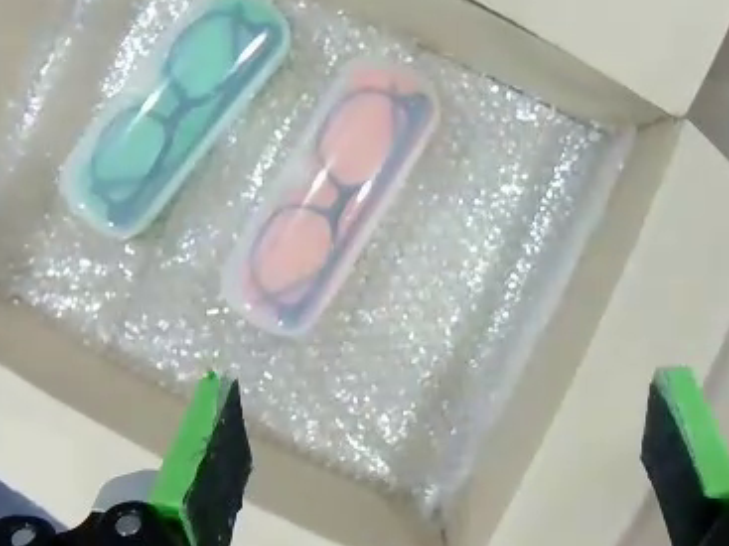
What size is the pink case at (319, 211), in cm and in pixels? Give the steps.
True size ~ 17.5 cm
Opposite edges: (253, 323), (406, 68)
Apparent size = sqrt((406 - 253)**2 + (323 - 68)**2) = 297 px
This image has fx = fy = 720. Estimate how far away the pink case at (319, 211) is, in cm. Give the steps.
Depth = focal length * true size / apparent size = 720 * 17.5 / 297 = 42.4 cm
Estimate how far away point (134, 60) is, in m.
0.416
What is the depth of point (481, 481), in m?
0.373
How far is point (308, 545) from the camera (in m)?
0.329
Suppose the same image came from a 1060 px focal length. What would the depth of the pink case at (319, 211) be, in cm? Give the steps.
Depth = focal length * true size / apparent size = 1060 * 17.5 / 297 = 62.5 cm
